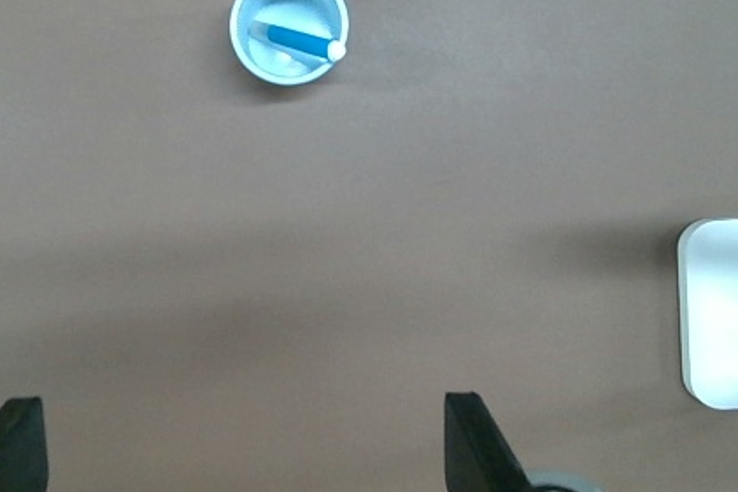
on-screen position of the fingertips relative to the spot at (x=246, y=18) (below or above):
below
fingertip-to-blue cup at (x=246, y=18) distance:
438 millimetres
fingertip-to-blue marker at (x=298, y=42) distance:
402 millimetres
